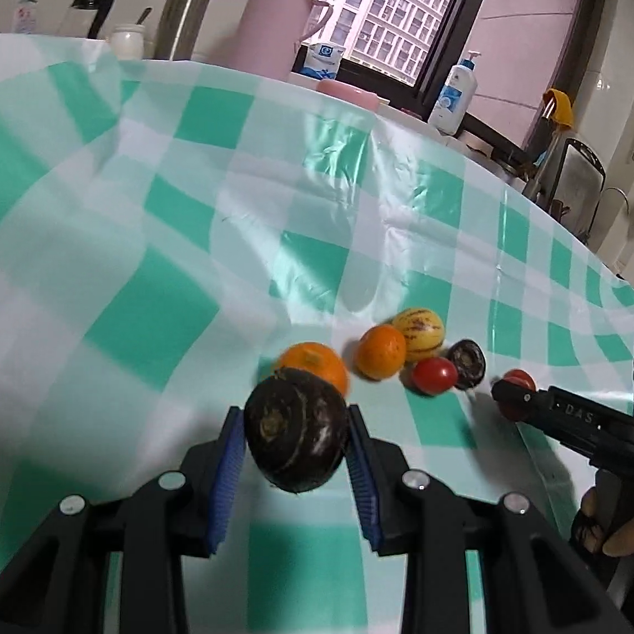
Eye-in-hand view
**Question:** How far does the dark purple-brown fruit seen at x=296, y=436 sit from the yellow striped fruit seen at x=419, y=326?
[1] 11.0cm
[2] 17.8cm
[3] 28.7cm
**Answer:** 2

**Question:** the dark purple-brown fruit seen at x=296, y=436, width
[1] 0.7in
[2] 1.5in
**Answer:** 2

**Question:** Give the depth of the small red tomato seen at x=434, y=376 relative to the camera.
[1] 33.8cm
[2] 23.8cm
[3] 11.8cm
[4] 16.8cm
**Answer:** 2

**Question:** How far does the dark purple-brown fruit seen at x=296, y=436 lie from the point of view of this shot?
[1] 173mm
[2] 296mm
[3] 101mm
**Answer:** 3

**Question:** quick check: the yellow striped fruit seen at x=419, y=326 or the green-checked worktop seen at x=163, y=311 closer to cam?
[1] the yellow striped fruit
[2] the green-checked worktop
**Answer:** 2

